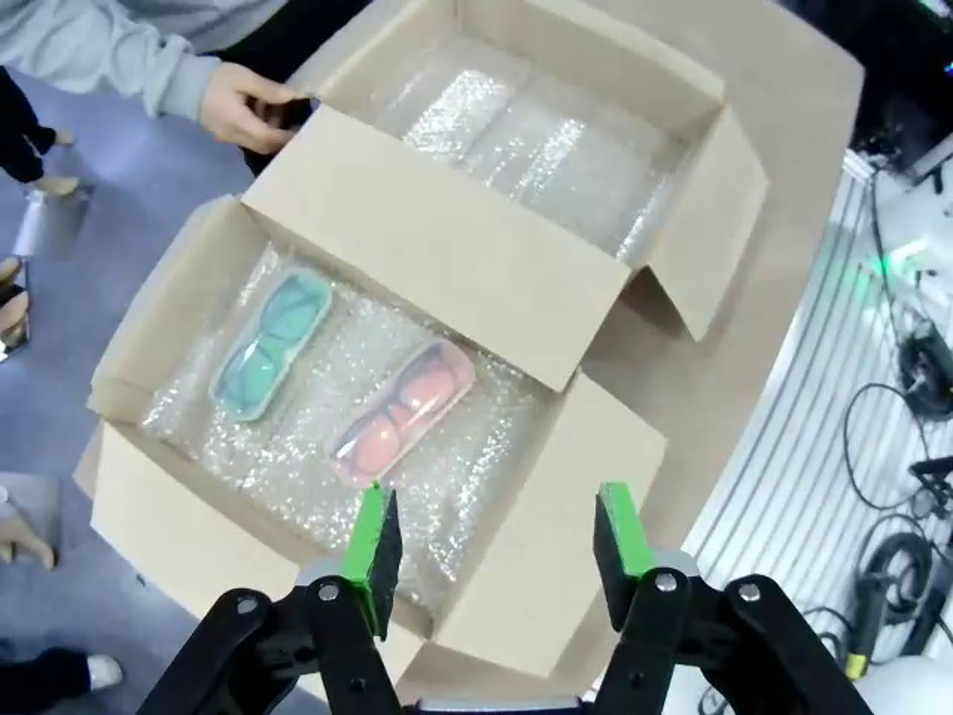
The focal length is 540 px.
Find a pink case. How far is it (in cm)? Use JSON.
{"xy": [405, 407], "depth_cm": 52.3}
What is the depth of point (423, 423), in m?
0.520
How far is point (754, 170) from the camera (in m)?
0.503
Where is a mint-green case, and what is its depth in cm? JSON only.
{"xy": [273, 346], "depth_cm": 52.9}
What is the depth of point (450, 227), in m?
0.477
